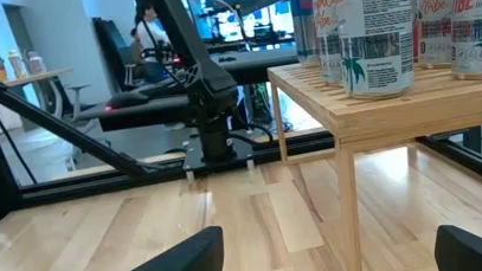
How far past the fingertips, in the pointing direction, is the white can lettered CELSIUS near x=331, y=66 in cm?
about 28.7 centimetres

